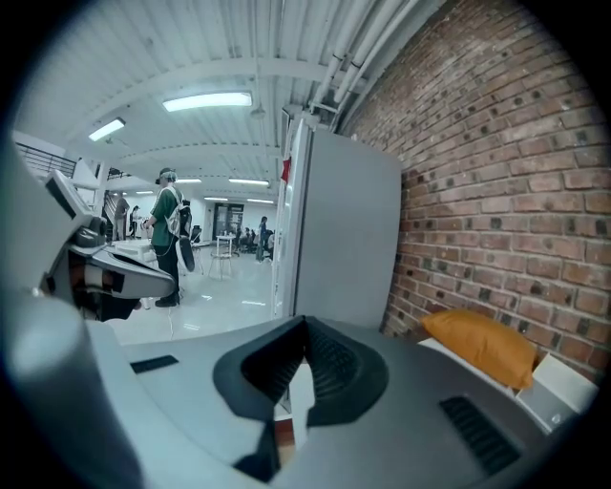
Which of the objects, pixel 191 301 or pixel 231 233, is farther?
pixel 231 233

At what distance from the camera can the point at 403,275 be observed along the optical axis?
2.188 feet

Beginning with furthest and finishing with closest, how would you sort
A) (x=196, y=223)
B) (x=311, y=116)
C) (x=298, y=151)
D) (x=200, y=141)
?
(x=196, y=223)
(x=200, y=141)
(x=311, y=116)
(x=298, y=151)

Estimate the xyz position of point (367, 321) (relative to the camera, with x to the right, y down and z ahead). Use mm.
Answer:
(298, 389, 658)

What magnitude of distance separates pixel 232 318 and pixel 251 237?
2648 millimetres

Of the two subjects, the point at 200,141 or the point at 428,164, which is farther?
the point at 200,141

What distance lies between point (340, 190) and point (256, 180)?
12.295 ft

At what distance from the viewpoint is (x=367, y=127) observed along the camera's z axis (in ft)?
3.44

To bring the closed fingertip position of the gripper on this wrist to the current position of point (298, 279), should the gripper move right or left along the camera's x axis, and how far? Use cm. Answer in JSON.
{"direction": "left", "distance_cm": 3.5}

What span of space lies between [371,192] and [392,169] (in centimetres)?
20.3

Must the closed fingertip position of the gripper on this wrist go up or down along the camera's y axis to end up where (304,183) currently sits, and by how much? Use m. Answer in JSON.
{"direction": "up", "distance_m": 0.289}

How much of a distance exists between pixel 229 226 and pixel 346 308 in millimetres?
4026

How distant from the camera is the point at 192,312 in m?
1.35

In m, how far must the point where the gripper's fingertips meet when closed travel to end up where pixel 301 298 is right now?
0.48

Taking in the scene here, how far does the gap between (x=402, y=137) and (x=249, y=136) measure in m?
2.84

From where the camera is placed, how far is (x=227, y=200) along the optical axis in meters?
3.68

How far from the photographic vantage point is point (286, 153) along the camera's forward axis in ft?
3.31

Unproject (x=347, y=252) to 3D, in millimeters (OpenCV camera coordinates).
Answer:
(159, 29, 588)

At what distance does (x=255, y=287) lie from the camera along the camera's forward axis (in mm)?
2432

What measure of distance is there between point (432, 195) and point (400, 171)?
0.21 metres

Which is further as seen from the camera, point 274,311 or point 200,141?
point 200,141

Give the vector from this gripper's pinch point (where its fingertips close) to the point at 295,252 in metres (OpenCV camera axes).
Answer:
(-0.044, -0.027, 0.426)

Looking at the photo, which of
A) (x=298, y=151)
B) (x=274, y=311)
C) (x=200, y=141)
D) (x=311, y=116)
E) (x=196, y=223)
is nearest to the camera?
(x=298, y=151)

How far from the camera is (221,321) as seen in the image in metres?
1.35

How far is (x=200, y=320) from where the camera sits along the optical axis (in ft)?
4.16

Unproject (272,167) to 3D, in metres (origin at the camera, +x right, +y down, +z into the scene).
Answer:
(-0.993, -2.129, 3.558)

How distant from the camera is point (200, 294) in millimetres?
1804
